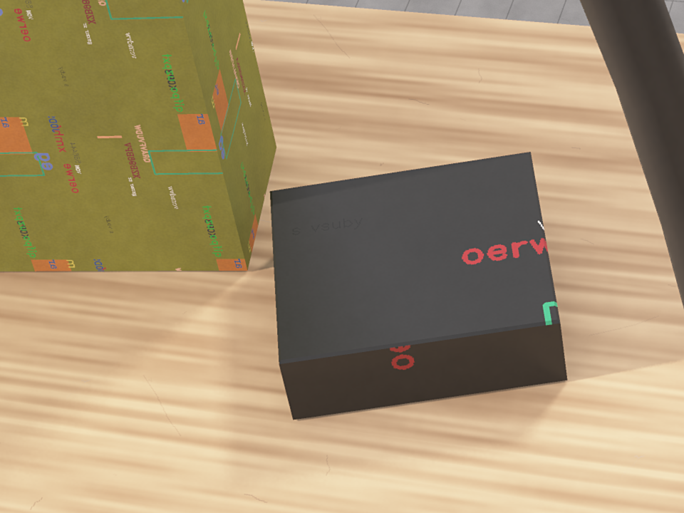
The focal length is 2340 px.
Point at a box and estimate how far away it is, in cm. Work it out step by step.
Pixel: (414, 287)
Edges: (276, 306), (550, 265)
Size in the image = sqrt((550 - 276)^2 + (306 - 265)^2) = 277 px
Real size: about 8.1 cm
Distance = focal length * real size / size in the image = 2340 * 8.1 / 277 = 68.4 cm
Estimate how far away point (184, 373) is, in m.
0.707
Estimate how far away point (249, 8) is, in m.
0.828
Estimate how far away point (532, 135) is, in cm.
75.9
